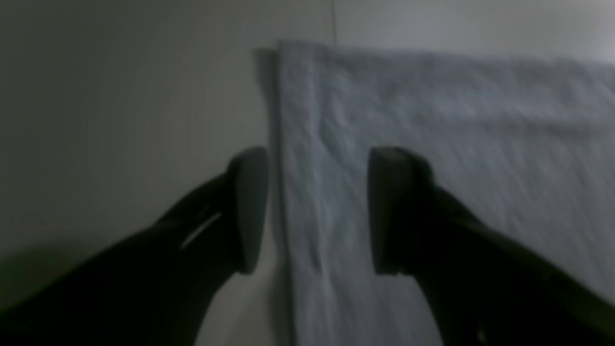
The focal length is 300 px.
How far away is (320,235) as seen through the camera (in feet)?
0.55

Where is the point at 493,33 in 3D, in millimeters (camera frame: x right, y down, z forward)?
(140, -106, 217)

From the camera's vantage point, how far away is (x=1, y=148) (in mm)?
165

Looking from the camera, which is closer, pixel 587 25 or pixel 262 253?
pixel 262 253

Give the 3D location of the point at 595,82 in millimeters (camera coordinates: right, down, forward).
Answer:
(223, -70, 215)

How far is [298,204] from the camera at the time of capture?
0.17 meters

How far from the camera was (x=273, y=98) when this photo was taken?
0.614 ft

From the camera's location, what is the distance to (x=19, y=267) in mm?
149

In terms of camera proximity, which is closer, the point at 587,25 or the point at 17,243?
the point at 17,243

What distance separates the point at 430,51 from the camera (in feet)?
0.68

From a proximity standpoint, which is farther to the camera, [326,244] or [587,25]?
[587,25]

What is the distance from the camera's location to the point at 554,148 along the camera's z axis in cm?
19.6

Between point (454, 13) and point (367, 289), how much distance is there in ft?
0.68

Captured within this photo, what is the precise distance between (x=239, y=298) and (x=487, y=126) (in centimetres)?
18.9

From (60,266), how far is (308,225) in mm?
123

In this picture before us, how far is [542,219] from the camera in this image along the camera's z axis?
18.1 centimetres

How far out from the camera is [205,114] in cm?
18.0

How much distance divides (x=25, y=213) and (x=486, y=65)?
0.962ft

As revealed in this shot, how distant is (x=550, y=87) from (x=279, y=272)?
0.23 metres

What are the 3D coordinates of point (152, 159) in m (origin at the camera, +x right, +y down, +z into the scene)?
(-0.085, -0.007, 0.170)

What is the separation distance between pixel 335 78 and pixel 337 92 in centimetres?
1.0
